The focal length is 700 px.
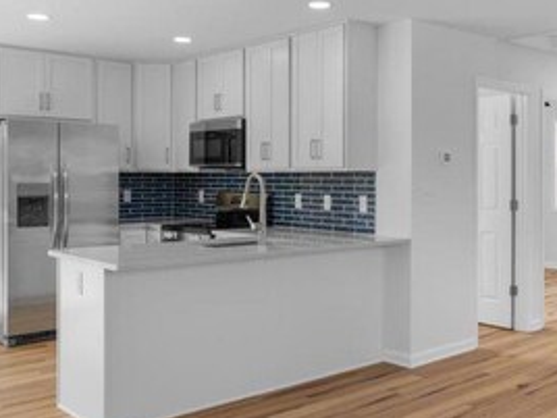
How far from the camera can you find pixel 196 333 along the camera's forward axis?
4.05 metres

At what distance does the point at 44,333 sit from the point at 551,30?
468 centimetres

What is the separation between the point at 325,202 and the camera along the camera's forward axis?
559cm

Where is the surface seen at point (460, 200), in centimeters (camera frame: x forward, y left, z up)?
(511, -137, 6)

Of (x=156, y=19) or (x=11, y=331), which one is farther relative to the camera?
(x=11, y=331)

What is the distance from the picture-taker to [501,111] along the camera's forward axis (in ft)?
19.7

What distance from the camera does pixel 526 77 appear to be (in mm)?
5745

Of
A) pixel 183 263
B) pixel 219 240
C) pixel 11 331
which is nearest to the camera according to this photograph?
pixel 183 263

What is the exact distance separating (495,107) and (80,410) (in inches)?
165

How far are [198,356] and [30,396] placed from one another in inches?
45.1

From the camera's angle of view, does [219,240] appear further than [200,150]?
No

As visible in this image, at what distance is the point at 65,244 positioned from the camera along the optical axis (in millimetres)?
6065

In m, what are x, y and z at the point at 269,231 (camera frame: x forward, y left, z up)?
(5.78, 0.06, -0.18)

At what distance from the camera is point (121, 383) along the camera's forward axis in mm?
3789

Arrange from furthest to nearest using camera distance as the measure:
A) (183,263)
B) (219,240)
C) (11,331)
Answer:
(11,331)
(219,240)
(183,263)

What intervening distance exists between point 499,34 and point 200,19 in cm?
226

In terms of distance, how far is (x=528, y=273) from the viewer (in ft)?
19.2

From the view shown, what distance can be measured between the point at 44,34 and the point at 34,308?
85.9 inches

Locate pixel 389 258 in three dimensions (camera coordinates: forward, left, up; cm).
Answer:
(498, -81, -35)

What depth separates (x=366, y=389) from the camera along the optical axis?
14.3ft

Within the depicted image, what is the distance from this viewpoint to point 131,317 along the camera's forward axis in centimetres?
381

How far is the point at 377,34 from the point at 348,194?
4.03ft
